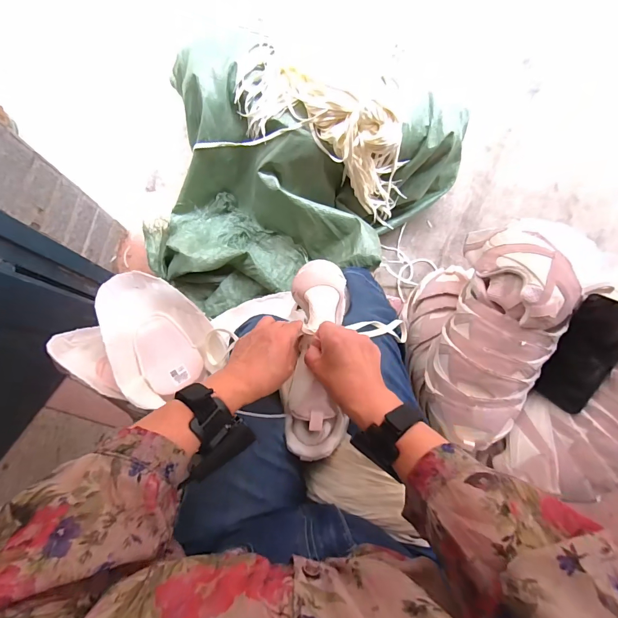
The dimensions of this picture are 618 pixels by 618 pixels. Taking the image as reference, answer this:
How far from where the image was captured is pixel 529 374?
0.51 meters

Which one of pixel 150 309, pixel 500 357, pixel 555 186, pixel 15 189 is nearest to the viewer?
pixel 500 357

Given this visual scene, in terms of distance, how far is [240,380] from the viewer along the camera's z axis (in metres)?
0.35

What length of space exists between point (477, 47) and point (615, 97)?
1.697ft

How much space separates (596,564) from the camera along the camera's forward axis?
0.765 feet

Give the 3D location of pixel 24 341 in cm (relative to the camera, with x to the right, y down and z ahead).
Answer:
(-57.7, 6.5, 71.7)

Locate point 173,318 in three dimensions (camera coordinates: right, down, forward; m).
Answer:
(-0.214, 0.015, 0.557)

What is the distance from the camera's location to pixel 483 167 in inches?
43.07

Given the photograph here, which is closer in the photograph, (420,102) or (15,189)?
(15,189)

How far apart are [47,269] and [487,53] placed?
1535mm

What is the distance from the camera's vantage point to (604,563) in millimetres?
238

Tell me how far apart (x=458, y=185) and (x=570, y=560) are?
104.7 centimetres

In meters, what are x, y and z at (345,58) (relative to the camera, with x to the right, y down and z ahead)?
(0.077, -0.526, 0.742)

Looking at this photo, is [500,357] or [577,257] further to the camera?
[577,257]

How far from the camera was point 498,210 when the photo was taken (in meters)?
1.04

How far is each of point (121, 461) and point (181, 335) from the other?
0.31m

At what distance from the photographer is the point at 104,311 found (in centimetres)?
49.8

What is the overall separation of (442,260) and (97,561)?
961 millimetres

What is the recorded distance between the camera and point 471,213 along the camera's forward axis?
1033mm

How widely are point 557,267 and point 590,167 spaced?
87.9 centimetres

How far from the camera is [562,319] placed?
1.680ft

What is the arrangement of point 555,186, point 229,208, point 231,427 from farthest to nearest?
point 555,186 → point 229,208 → point 231,427

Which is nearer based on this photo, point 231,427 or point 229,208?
point 231,427
